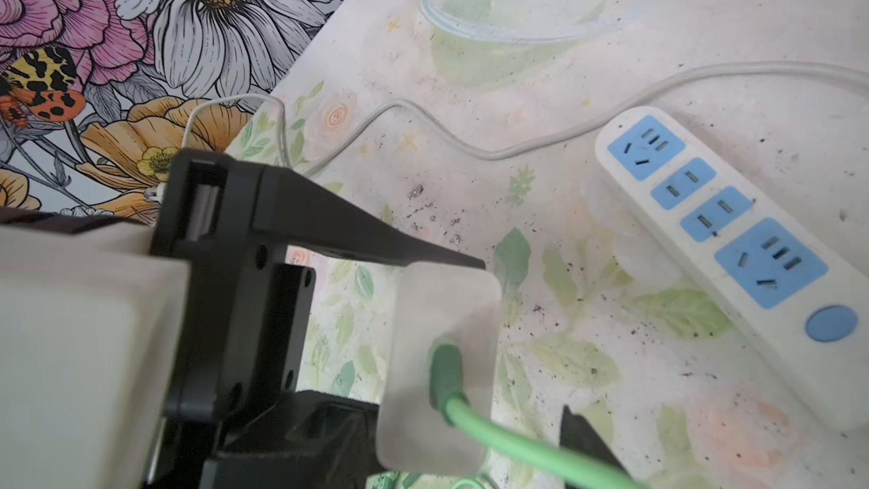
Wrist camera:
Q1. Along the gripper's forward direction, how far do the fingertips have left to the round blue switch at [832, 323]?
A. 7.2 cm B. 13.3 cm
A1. A

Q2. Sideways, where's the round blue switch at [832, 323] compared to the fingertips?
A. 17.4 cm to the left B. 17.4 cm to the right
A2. B

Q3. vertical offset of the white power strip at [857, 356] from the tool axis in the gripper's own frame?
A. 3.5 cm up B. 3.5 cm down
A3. B

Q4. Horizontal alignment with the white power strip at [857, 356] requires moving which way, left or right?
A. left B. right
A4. B

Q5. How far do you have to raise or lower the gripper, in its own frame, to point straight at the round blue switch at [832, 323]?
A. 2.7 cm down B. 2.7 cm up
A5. A

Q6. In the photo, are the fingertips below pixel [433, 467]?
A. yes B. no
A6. B

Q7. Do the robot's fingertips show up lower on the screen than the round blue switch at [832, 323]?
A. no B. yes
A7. B

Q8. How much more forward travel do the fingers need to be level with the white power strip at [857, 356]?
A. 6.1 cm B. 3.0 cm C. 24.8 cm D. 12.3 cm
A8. A

